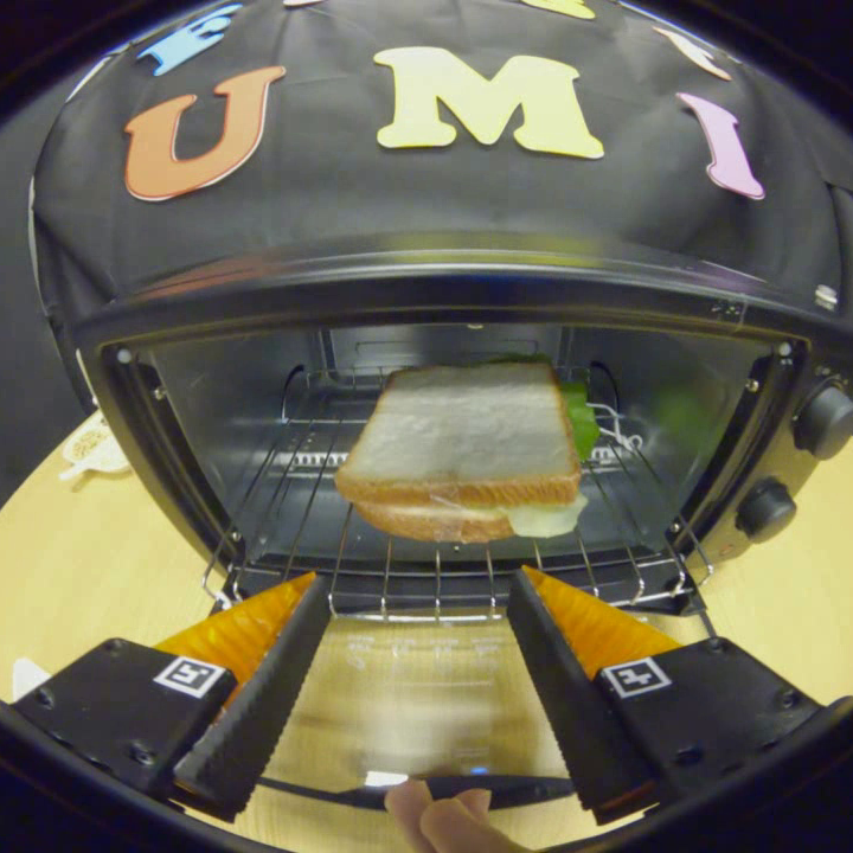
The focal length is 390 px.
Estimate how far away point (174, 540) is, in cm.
23.3
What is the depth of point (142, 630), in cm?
16.8
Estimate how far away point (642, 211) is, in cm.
45.1
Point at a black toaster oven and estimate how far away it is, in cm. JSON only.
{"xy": [242, 357], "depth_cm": 18.4}
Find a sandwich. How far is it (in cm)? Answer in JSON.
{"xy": [457, 472], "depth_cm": 15.1}
